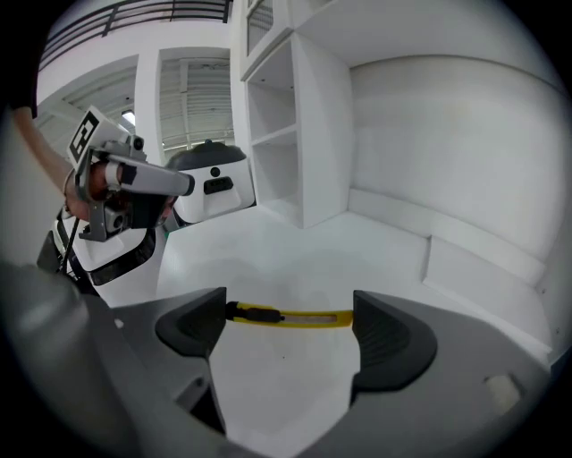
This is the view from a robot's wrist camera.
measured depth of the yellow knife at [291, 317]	3.1 inches
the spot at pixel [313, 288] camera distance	8.0 inches
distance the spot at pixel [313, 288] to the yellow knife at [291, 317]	5.3 inches
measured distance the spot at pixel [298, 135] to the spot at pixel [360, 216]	12.8 inches
